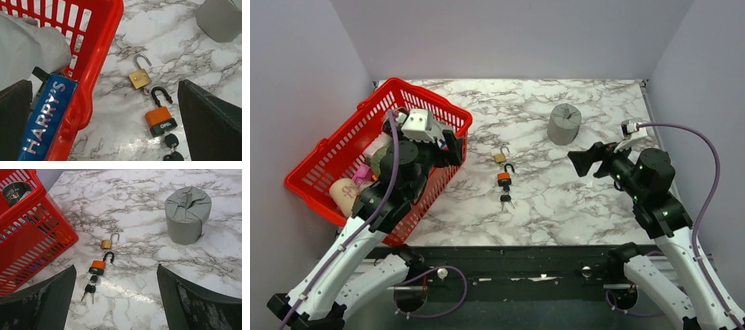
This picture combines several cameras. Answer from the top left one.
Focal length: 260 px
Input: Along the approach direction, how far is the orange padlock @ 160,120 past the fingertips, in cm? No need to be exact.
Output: 11 centimetres
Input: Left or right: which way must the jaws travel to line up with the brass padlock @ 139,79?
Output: right
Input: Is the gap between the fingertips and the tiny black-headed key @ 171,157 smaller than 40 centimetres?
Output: yep
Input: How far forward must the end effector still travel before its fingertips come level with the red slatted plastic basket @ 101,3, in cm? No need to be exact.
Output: 14 centimetres
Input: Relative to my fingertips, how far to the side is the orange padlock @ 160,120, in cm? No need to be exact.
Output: right 8 centimetres
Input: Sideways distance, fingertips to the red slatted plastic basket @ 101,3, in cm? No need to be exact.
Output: left 1 centimetre
